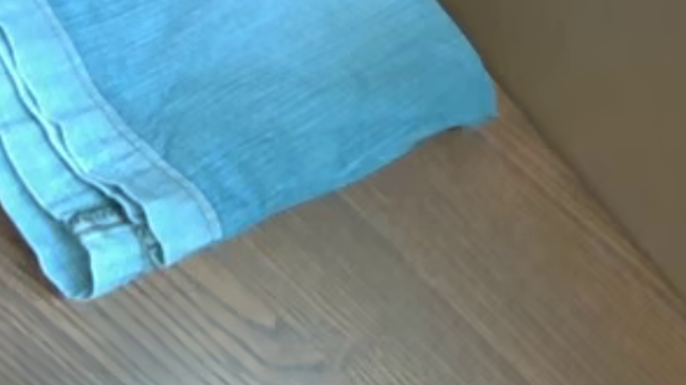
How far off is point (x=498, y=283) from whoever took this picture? Point (x=498, y=283) has a depth from the camera of 0.518 m.
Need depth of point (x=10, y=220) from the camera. From the viewpoint of this photo, point (x=10, y=220) is 0.390 m away.
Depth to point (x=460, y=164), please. The picture puts point (x=460, y=164) at a depth of 0.533 m.
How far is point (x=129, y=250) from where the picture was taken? The distance from the camera to point (x=129, y=250) comes out to 0.359 m.
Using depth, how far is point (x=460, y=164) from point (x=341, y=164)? Going straight from point (x=460, y=164) to point (x=341, y=164) covers 0.135 m.
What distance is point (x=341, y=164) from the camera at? The distance from the camera to point (x=341, y=164) comes out to 0.426 m.
